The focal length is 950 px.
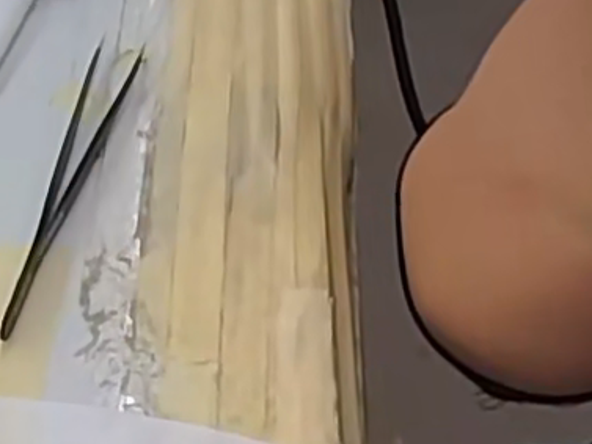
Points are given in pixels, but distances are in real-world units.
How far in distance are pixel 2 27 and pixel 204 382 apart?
0.518 ft

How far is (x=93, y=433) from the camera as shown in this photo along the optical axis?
24.8cm

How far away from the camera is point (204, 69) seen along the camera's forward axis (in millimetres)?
330

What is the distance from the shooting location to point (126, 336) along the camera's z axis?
268 millimetres

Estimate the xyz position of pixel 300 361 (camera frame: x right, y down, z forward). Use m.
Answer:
(0.000, 0.039, 0.272)

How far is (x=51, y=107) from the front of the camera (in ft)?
1.041

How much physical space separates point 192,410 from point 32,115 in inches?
4.72

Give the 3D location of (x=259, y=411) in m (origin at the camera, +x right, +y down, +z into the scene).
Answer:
(-0.011, 0.050, 0.260)

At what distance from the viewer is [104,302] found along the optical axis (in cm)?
27.4

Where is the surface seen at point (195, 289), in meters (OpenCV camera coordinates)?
(-0.030, 0.020, 0.282)

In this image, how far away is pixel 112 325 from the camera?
269 millimetres

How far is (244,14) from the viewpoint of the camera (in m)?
0.349

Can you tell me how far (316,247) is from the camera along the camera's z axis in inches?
11.80

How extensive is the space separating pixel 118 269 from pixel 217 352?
4.0 cm

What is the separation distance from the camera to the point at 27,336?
0.259 m
